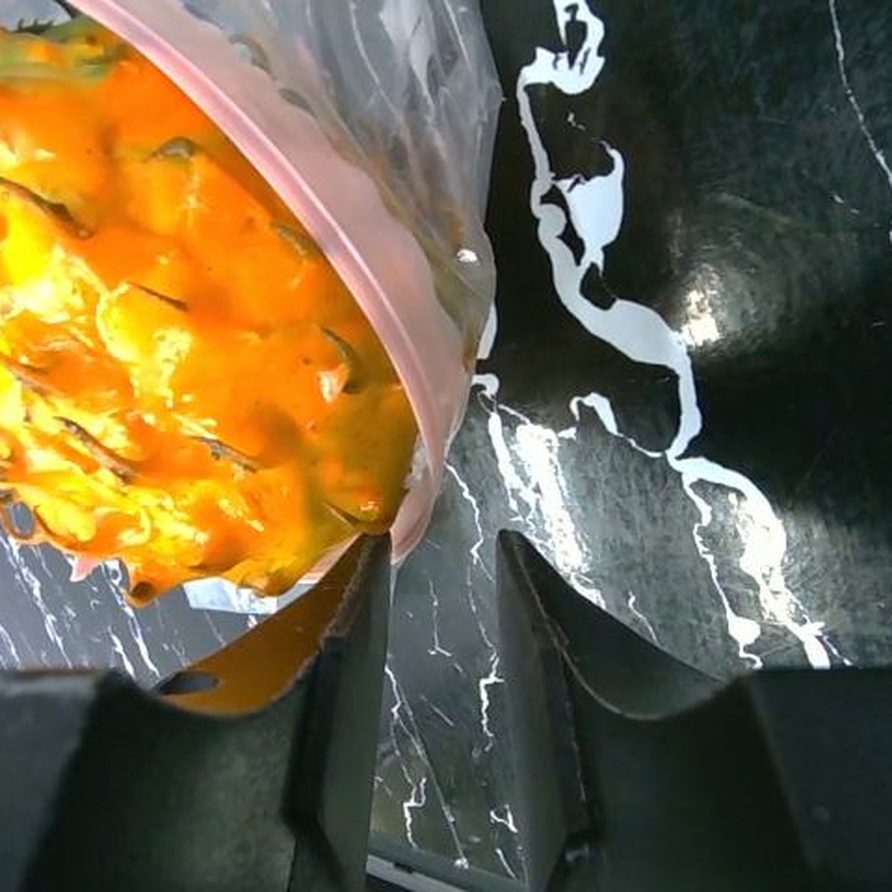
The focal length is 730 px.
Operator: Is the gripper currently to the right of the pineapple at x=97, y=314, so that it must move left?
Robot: yep
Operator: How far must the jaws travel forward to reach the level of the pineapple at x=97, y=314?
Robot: Approx. 6 mm.
